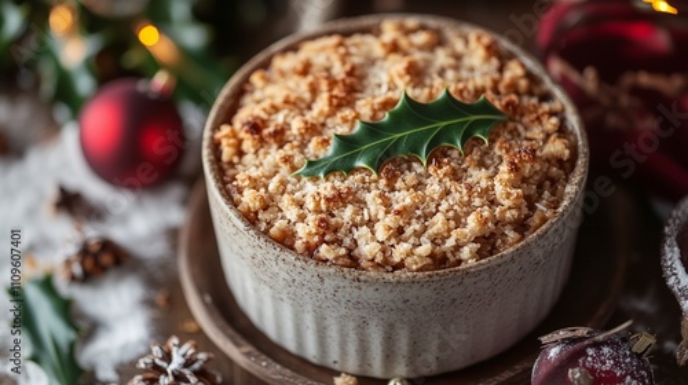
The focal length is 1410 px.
> Find the depth of the golden brown crumble seen at column 402, row 186. (in m) Number only.
0.467
> Calculate the distance from the red christmas ornament seen at column 132, row 131 to the pine cone seen at column 92, row 260. (in m) Number only.
0.053
> Need depth of the green holly leaf seen at column 406, row 134 from the camera. (in m) Number only.
0.473
> Distance of the pine cone seen at column 92, row 260 from the lens (m)? Number only.
0.529
> Distance of the red christmas ornament seen at column 132, row 131 from the lens (m)? Number only.
0.544
> What depth would a depth sensor at the camera report for the speckled ceramic ramekin seen at column 379, row 299 (m)? Number only.
0.451
> What's the depth of the spot at column 112, row 201 in this frame (m)? Number only.
0.563
> Is the camera more than 0.9 m away from the spot at column 21, row 114? Reply YES or NO.
NO
